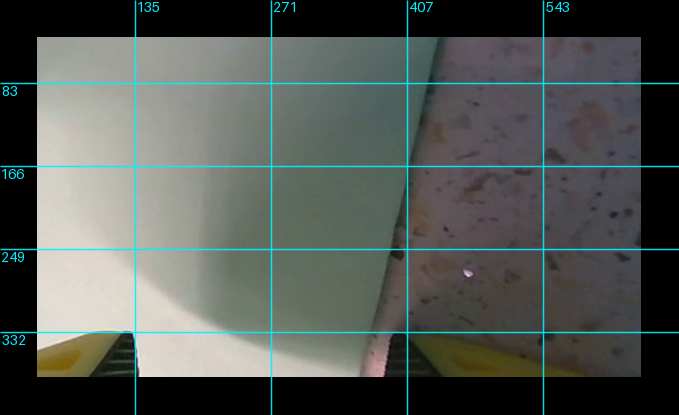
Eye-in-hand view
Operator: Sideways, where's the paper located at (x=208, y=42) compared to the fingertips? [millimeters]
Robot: That's 9mm to the left.
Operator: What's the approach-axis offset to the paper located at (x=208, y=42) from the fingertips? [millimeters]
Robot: Roughly 23mm ahead of the tips.
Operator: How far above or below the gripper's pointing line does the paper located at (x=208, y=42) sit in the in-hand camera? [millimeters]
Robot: Estimate: 44mm up.
